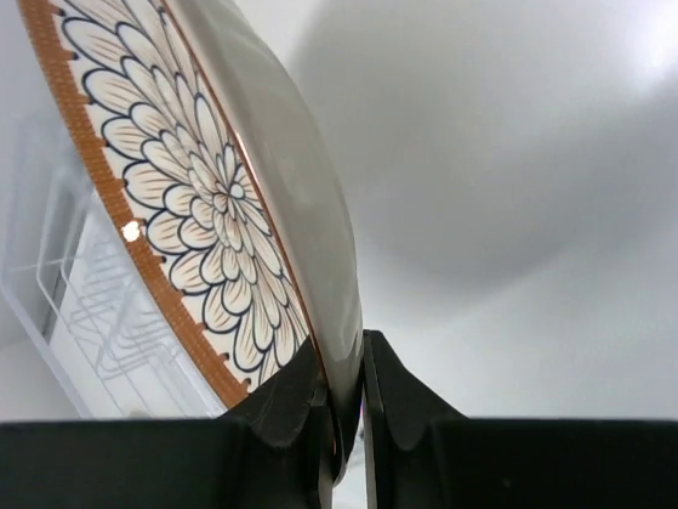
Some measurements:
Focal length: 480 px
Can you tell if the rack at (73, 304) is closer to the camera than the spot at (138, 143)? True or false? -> False
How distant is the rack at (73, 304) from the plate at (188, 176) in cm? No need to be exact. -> 69 centimeters
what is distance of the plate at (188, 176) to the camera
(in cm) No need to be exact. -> 21 centimeters
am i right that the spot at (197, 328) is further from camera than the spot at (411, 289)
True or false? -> False
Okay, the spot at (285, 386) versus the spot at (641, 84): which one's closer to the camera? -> The spot at (285, 386)
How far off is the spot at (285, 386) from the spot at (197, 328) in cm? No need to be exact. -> 14 centimeters
